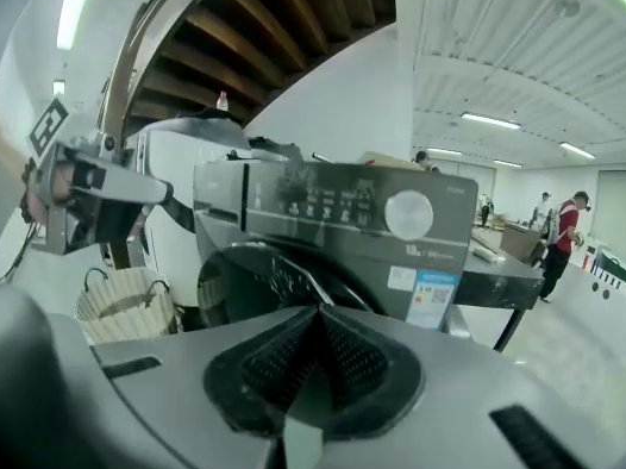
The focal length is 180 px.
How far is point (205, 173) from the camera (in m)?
0.374
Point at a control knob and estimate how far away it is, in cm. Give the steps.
Location: (409, 214)
Edges: (403, 190), (415, 238)
Span in pixels = sqrt((415 - 403)^2 + (238 - 190)^2) = 49 px
Physical span: about 6.6 cm
Depth = focal length * physical span / span in pixels = 180 * 6.6 / 49 = 24.2 cm
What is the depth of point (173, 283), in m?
0.628
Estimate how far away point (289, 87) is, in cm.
160.7
